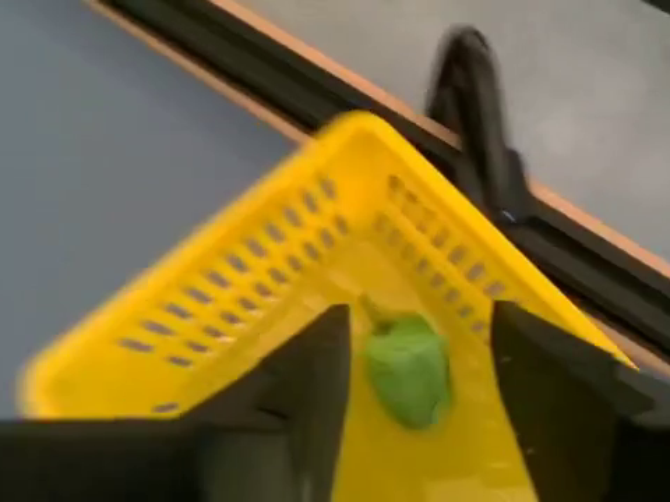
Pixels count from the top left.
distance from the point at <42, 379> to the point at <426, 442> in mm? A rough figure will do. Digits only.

109

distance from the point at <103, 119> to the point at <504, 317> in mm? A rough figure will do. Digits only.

180

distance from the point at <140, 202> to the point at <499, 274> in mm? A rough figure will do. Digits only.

138

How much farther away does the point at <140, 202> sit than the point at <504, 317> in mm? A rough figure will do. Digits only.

88

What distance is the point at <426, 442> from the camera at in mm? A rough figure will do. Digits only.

146

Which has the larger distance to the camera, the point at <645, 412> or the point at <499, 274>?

point at <499, 274>

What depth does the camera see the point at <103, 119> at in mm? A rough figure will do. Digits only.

196

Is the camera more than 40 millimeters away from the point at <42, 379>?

Yes

